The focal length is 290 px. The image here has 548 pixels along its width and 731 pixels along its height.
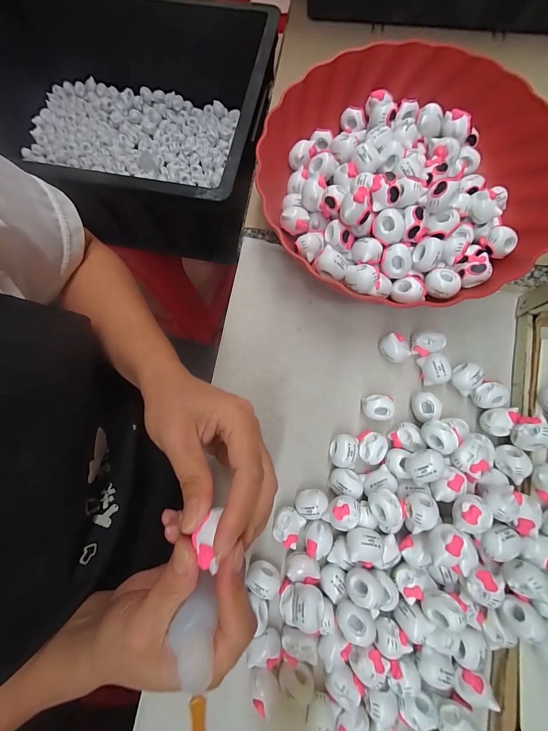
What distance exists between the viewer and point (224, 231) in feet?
1.51

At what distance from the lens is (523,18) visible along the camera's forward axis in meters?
0.32

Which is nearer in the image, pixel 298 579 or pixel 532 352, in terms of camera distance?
pixel 298 579

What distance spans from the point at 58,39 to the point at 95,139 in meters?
0.16

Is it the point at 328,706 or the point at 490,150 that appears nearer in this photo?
the point at 328,706

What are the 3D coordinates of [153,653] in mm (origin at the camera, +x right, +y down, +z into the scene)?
(-61, 147, 144)

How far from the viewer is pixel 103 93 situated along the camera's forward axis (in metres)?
0.61

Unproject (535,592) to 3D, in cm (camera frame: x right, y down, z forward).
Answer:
(16.4, 14.4, 18.7)

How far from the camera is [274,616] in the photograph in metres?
0.22

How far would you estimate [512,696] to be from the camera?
0.20 meters

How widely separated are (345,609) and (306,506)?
2.65 inches

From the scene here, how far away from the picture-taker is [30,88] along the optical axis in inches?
24.01

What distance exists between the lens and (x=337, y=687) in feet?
0.65

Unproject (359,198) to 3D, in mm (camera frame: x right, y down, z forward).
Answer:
(63, -123, 224)

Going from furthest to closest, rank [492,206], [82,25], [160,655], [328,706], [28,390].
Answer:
[82,25], [492,206], [328,706], [28,390], [160,655]

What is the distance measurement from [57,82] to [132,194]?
0.48 m

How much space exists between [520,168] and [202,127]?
57.6 centimetres

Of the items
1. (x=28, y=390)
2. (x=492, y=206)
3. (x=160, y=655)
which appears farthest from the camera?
(x=492, y=206)

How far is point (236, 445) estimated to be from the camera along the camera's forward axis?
15.4 centimetres

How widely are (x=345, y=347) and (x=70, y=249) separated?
250 mm

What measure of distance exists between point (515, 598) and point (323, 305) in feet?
0.83

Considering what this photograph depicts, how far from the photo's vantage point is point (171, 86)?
23.46 inches
